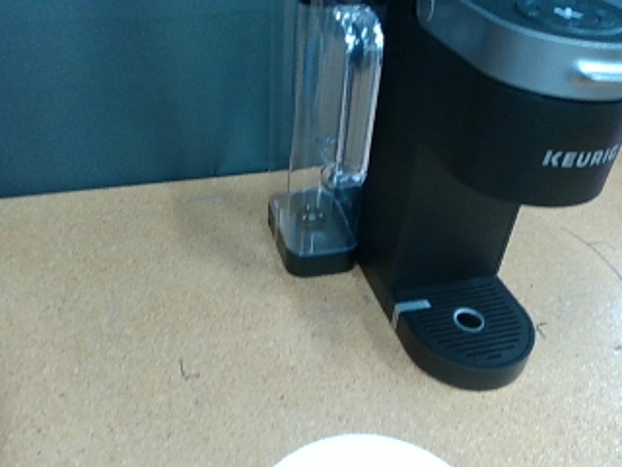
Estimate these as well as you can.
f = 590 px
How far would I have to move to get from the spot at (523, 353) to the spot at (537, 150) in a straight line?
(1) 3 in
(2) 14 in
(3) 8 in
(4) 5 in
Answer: (3) 8 in
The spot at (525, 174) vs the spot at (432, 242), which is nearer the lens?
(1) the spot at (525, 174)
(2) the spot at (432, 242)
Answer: (1) the spot at (525, 174)
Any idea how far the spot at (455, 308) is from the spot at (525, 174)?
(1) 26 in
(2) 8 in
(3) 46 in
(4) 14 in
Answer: (2) 8 in
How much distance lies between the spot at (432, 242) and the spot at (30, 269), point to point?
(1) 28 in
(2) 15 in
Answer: (2) 15 in
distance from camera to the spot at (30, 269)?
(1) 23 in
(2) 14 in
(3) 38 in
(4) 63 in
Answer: (1) 23 in
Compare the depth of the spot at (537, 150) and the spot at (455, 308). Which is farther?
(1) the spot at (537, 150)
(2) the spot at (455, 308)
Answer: (2) the spot at (455, 308)
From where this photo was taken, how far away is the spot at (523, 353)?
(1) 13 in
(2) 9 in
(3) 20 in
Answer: (3) 20 in
